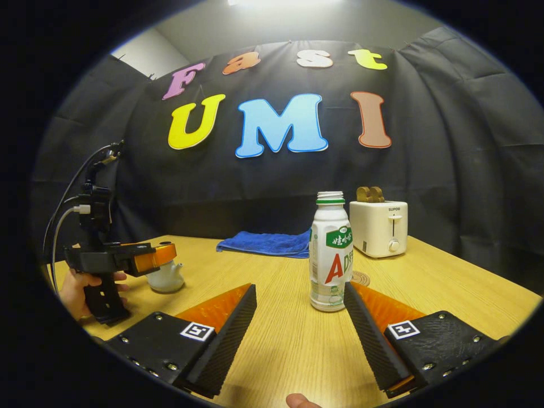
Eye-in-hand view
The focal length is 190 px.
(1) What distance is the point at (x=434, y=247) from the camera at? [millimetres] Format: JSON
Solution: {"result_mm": 369}
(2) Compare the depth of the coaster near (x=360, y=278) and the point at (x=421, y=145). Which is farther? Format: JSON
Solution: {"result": "point at (x=421, y=145)"}
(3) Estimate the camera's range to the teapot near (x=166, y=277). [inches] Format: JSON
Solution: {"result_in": 10.9}
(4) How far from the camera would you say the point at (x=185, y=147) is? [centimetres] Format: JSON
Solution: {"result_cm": 70.2}
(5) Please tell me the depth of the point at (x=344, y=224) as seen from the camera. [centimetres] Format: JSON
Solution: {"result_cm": 21.7}
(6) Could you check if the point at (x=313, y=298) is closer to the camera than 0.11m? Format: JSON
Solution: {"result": false}
